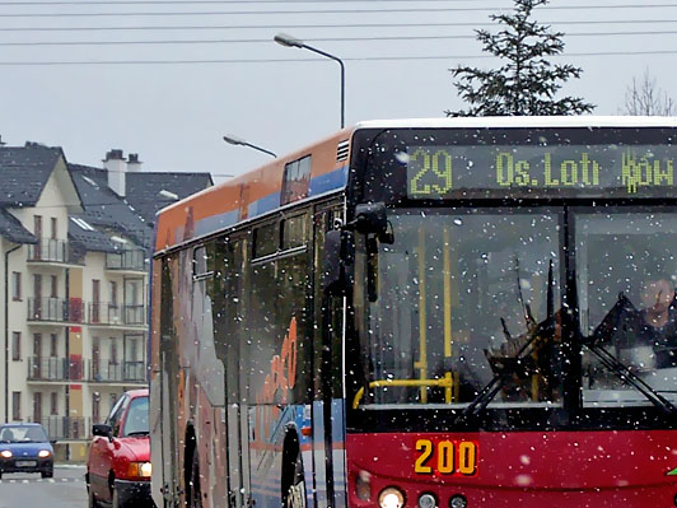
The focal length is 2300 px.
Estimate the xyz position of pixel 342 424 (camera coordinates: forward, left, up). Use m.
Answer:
(13.87, -0.03, -1.03)

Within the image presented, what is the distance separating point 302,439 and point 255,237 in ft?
7.63

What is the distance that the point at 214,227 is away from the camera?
18529mm

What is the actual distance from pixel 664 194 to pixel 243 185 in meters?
4.53

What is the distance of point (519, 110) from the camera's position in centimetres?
6862

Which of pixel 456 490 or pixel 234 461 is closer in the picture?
pixel 456 490

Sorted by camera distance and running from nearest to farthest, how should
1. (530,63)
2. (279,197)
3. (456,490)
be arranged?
(456,490) < (279,197) < (530,63)

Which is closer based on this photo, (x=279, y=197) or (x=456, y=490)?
(x=456, y=490)

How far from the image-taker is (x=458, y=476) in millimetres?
13701

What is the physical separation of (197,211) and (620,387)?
6412 mm

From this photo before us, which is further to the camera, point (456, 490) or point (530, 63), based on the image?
point (530, 63)

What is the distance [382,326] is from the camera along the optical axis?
45.1 ft

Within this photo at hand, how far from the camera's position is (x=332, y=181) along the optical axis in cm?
1447

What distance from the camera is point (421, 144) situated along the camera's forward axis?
14026mm

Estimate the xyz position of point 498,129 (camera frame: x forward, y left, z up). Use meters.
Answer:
(14.11, -0.98, 0.77)

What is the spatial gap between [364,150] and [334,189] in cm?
46

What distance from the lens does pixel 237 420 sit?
1752 cm

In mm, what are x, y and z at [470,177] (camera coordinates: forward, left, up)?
(14006, -804, 466)

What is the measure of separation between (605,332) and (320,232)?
2111 mm

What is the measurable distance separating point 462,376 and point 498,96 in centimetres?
5540

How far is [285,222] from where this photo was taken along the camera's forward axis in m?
15.9

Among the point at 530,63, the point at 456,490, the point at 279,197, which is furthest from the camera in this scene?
the point at 530,63

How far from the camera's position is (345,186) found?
554 inches
